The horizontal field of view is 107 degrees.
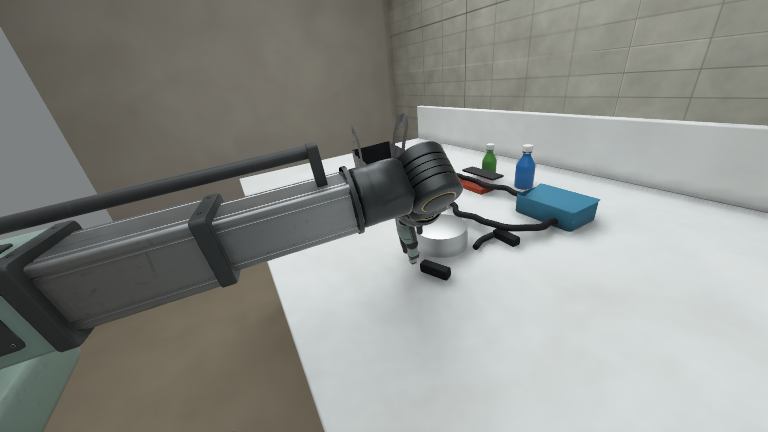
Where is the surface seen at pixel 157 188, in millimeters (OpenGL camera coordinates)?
(-213, 26, -272)

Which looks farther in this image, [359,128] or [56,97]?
[359,128]

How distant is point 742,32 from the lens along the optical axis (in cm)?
86.7

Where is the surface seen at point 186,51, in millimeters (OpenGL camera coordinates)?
(-1249, 1040, -1829)

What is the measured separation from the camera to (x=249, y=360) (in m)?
1.29

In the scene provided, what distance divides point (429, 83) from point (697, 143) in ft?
5.62

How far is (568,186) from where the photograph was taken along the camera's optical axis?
880mm

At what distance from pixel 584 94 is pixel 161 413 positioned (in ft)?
7.17

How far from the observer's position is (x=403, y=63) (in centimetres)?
235.7

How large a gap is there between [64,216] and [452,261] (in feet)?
1.83

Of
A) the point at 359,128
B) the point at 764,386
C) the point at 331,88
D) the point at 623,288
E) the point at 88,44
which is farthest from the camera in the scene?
the point at 359,128

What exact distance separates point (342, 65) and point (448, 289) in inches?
89.49

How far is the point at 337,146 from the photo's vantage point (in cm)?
251.9

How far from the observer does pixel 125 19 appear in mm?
1655

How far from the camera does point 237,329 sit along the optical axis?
146.8 centimetres

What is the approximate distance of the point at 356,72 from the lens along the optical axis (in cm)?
238.2

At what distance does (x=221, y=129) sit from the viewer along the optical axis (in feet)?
6.77

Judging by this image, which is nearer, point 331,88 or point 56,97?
point 56,97

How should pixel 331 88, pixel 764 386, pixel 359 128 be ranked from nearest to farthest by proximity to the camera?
pixel 764 386 < pixel 331 88 < pixel 359 128

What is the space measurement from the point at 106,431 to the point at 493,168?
171.2 cm

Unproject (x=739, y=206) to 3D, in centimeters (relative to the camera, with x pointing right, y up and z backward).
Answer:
(82.9, 2.2, -67.4)

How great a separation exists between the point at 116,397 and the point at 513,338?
5.297 feet

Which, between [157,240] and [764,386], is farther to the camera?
[764,386]
